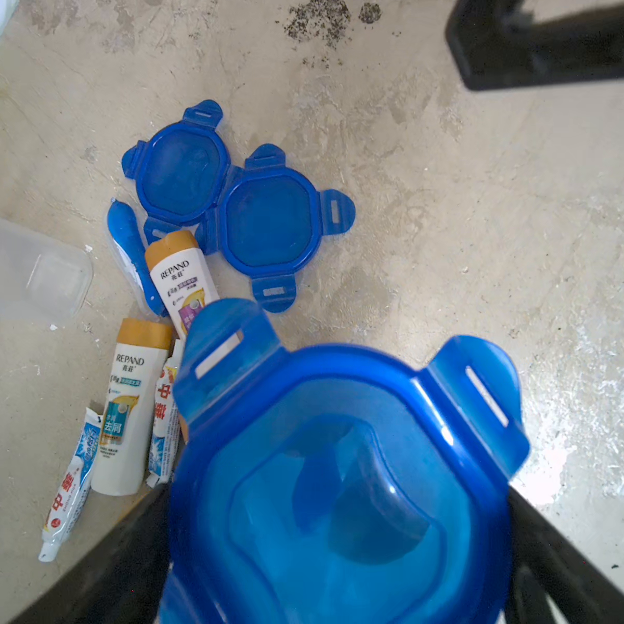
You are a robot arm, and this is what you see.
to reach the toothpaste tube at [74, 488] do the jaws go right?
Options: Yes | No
No

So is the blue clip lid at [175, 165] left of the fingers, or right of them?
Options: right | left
left

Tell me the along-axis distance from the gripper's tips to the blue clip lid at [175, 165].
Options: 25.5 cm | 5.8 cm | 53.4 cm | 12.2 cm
25.5 cm

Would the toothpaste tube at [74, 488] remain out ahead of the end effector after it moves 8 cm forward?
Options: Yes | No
Yes

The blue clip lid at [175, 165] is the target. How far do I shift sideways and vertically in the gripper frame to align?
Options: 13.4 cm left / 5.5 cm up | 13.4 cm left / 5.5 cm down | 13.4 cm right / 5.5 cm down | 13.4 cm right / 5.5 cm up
13.4 cm left / 5.5 cm up

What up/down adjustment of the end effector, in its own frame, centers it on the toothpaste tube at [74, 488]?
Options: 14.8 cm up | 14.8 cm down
14.8 cm down

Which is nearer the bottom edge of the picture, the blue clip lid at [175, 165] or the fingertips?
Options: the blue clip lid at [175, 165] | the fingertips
the fingertips

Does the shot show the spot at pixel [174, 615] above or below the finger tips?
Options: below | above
below

